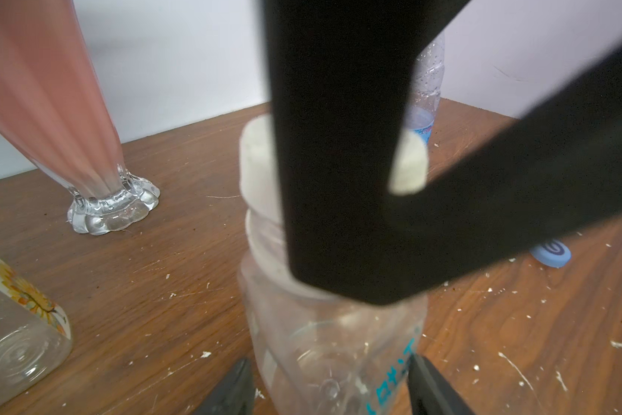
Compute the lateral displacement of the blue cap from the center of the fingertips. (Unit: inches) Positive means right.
9.0
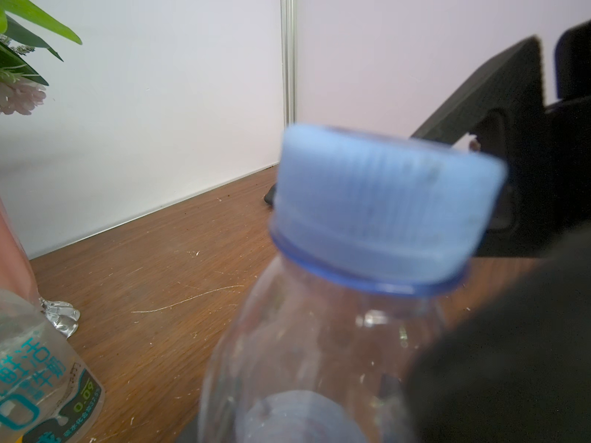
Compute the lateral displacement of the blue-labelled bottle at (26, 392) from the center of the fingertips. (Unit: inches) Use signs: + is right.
-7.5
